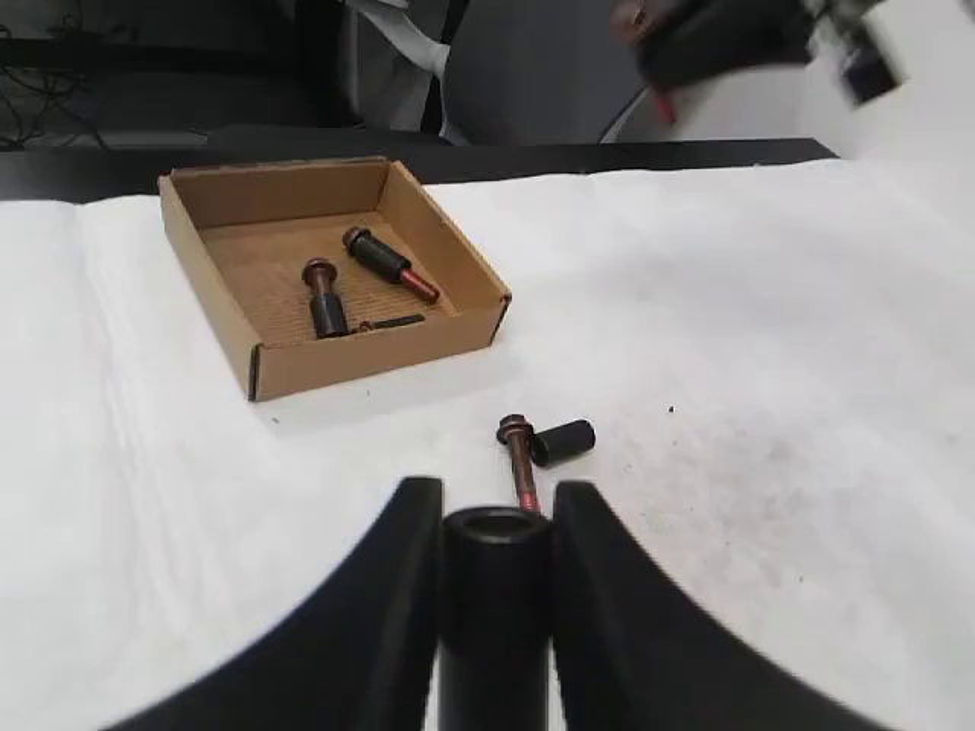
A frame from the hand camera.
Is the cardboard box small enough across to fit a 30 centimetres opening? Yes.
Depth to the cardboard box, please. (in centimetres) 48.1 centimetres.
